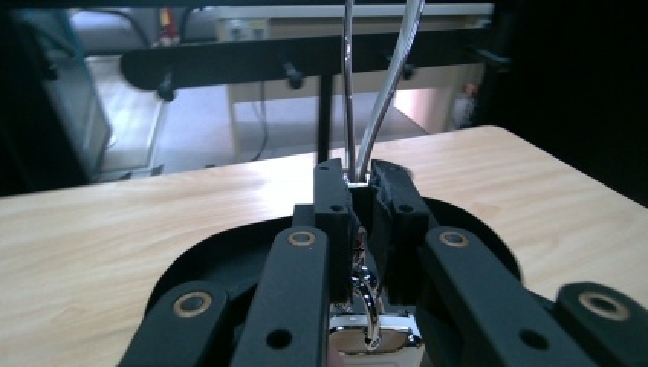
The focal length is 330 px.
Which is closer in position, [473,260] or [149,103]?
[473,260]

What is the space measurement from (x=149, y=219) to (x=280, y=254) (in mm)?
336

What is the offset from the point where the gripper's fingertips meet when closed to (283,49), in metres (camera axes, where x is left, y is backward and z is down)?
(0.034, -0.084, -0.087)

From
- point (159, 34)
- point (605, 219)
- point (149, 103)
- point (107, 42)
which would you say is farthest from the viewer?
point (159, 34)

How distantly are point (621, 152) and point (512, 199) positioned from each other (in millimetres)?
947

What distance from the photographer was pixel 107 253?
309mm

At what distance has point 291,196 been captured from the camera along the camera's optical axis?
39.2 centimetres

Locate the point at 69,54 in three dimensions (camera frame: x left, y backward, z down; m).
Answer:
(1.043, -1.347, -0.530)

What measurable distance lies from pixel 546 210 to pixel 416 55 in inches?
11.23

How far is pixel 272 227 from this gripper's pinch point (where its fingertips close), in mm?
205

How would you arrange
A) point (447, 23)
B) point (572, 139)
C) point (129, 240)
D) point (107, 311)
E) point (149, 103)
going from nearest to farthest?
point (107, 311) → point (129, 240) → point (572, 139) → point (447, 23) → point (149, 103)

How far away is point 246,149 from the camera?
5.722 ft

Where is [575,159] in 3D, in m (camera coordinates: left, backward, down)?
(-0.897, -1.175, -0.086)

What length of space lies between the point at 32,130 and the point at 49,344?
1.187m

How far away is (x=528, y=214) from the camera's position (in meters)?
0.382

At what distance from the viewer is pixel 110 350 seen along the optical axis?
234mm

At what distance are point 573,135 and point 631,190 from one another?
0.250 metres

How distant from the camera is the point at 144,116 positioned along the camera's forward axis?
7.050 ft

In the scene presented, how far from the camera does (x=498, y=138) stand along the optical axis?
0.542m

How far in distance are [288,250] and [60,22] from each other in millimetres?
1762

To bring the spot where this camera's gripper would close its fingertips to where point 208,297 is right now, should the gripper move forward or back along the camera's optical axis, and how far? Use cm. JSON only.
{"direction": "back", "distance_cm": 5.6}

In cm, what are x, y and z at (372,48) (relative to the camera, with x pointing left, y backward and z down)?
(-3.1, -21.3, -8.7)

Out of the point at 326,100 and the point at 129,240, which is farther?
the point at 129,240

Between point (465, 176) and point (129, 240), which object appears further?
point (465, 176)

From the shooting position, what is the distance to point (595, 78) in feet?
3.485

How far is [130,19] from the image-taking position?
259.6cm

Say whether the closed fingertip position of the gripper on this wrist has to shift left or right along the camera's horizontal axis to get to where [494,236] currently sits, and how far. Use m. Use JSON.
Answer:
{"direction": "right", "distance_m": 0.148}
